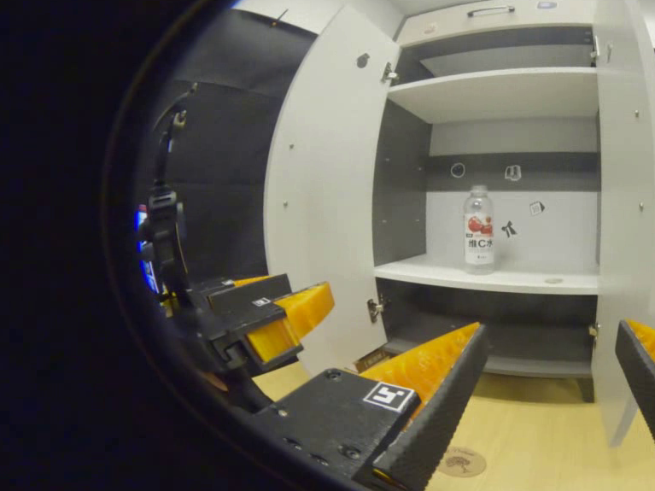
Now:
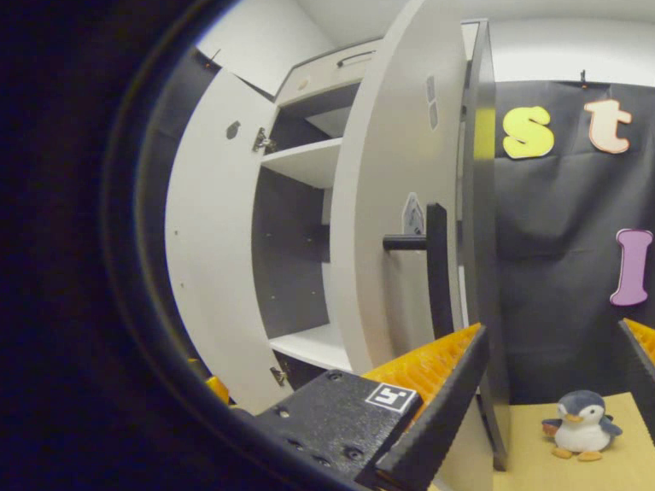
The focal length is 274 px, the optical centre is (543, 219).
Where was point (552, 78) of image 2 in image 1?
hidden
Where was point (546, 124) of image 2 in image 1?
hidden
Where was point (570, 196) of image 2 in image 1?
hidden
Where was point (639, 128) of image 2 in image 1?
out of view
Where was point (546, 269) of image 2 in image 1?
hidden
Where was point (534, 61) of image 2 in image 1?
hidden
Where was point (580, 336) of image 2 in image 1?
out of view
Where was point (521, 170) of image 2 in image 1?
hidden
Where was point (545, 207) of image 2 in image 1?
hidden
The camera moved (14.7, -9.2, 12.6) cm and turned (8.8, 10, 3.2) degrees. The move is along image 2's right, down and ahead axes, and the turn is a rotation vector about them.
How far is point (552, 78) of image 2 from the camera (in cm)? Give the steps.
In image 1: hidden, so can't triangulate
Depth: about 105.4 cm
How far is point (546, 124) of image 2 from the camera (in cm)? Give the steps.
In image 1: hidden, so can't triangulate
Depth: about 98.3 cm
